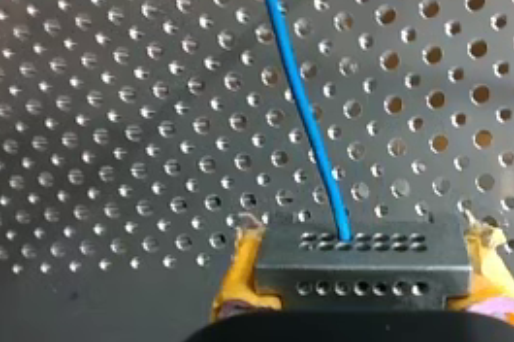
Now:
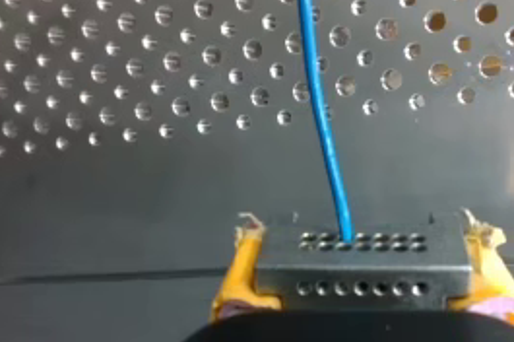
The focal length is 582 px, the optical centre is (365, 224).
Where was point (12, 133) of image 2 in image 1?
[24, 255]
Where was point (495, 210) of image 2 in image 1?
hidden
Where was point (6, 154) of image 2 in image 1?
[17, 274]
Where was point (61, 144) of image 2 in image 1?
[70, 268]
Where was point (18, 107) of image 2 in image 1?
[32, 234]
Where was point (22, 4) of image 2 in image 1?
[43, 148]
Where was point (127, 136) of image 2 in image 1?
[134, 264]
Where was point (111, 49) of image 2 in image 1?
[123, 190]
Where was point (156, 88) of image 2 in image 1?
[162, 225]
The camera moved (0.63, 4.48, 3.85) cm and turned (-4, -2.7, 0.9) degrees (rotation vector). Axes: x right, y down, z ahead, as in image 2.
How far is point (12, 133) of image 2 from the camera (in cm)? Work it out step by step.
Same point in image 1: (24, 255)
Lens distortion: small
Without the rotation = (24, 255) rotated by (4, 2.7, -0.9) degrees = (61, 219)
Parallax in y = 219 − 133 = 86 px
Pixels from centre = 219 − 224 = -5 px
Depth = (focal length × move down − pixels from centre × move ahead) ÷ parallax = (582 × 4.48 − (-5) × 3.85) ÷ 86 = (2607.36 − (-19.25)) ÷ 86 = 2626.61 ÷ 86 = 30.5 cm
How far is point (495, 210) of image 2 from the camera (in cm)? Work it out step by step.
Same point in image 1: hidden, so can't triangulate
Depth by eye ≈ 25.2 cm
